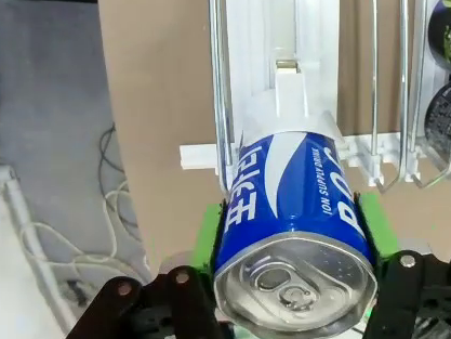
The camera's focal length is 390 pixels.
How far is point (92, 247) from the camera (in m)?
1.322
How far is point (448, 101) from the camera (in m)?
0.222
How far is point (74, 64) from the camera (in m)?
1.105
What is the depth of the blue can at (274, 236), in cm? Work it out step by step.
True size ≈ 4.6 cm
Endpoints: (222, 236), (365, 236)
Apparent size = 365 − 222 = 143 px
Distance from the camera = focal length × true size / apparent size = 390 × 4.6 / 143 = 12.5 cm
